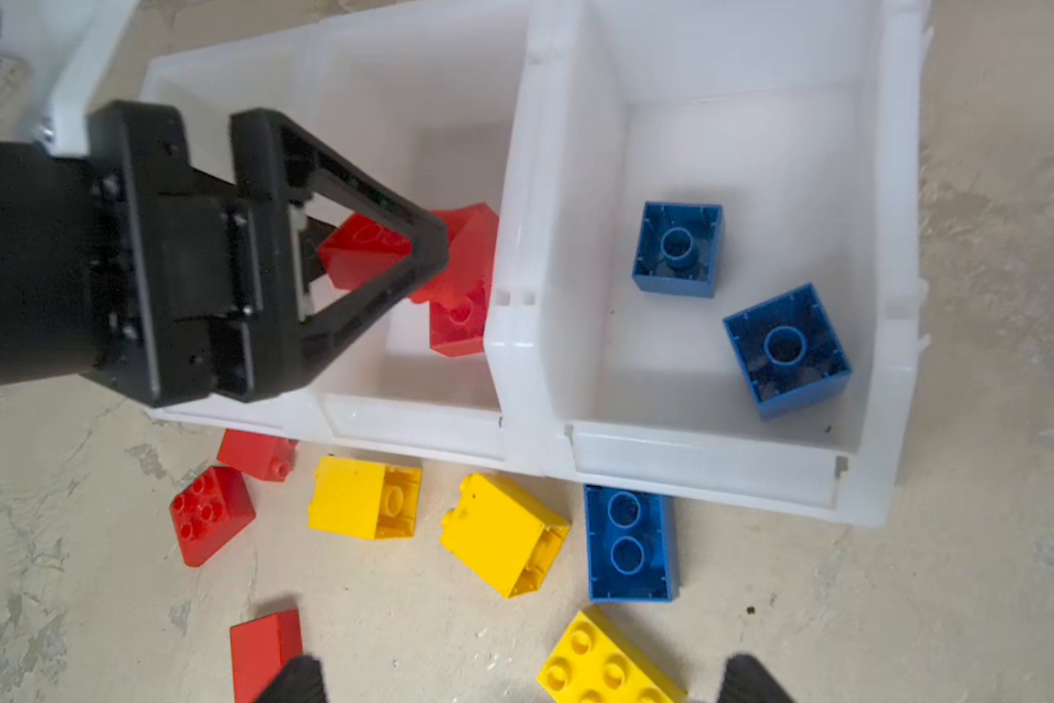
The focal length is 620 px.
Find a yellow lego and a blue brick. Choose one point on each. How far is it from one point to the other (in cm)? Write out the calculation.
Yellow lego: at (601, 681), depth ~ 23.4 cm
Blue brick: at (681, 227), depth ~ 25.5 cm
Offset across the image ~ 16.8 cm
Depth offset = 25.5 - 23.4 = 2.1 cm
Straight-line distance = sqrt(offset across the image**2 + depth offset**2) = sqrt(16.8**2 + 2.1**2) = 16.9 cm
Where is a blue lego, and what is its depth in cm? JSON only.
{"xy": [784, 338], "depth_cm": 22.0}
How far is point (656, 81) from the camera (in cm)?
27.9
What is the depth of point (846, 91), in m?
0.262
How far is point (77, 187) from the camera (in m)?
0.154
